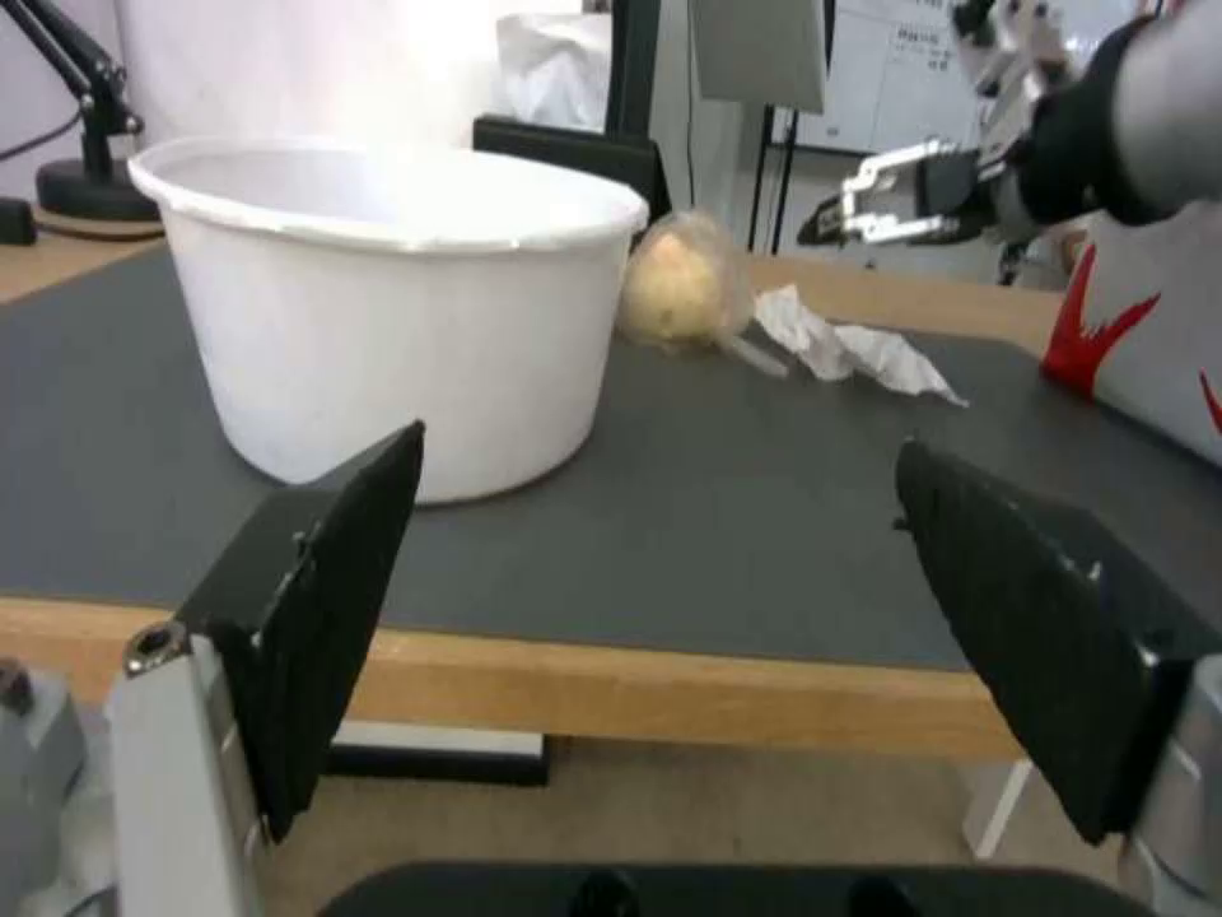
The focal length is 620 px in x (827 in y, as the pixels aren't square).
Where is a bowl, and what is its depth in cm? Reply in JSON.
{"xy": [395, 317], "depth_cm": 21.3}
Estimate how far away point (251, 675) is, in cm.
7.7
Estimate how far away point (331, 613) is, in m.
0.095
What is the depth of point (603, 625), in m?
0.222
